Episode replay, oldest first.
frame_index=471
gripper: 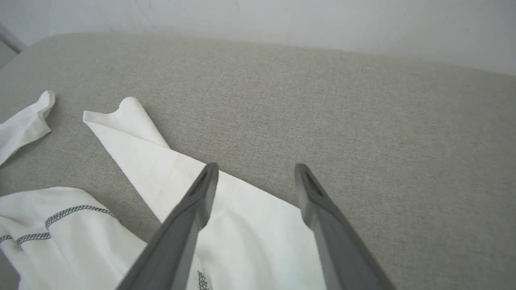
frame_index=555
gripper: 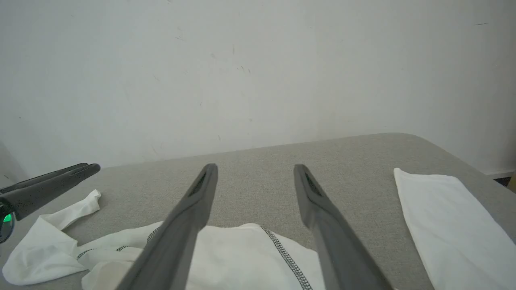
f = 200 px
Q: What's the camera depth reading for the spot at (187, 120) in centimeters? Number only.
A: 69.6
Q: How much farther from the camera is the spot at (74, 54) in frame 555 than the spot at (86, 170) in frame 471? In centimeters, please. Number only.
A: 37.6
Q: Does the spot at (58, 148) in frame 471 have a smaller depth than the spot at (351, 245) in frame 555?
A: no
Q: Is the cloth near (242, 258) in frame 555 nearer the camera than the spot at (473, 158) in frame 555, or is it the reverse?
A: cloth near (242, 258) in frame 555
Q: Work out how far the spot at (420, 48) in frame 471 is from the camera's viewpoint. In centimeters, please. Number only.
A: 39.5
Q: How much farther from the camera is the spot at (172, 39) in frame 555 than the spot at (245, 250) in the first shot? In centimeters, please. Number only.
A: 40.5
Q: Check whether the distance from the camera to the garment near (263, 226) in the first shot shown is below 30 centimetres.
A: yes
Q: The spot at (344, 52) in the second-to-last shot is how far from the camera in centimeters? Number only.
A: 33.0
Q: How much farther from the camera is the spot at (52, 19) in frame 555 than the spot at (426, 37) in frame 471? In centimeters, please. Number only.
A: 19.9
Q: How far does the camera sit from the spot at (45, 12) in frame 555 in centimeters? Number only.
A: 56.3
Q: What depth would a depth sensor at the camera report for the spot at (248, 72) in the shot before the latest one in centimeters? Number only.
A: 30.9
